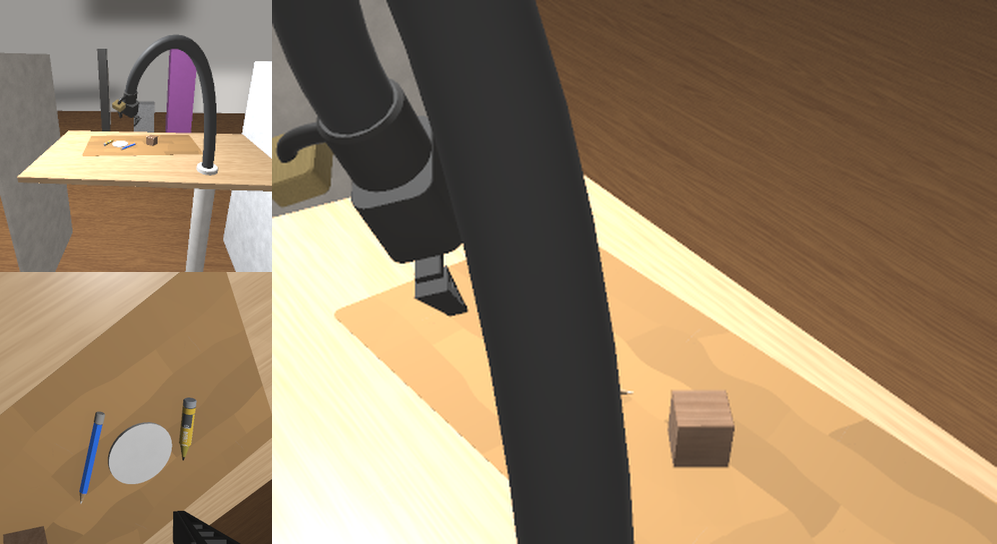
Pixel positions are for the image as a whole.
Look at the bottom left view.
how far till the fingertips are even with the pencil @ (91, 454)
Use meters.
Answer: Roughly 0.196m ahead of the tips.
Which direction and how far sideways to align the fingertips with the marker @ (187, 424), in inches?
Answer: That's 4.5in right.
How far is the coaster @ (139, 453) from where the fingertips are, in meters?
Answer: I estimate 0.236m.
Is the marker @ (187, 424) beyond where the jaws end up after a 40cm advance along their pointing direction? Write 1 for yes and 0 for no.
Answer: 0
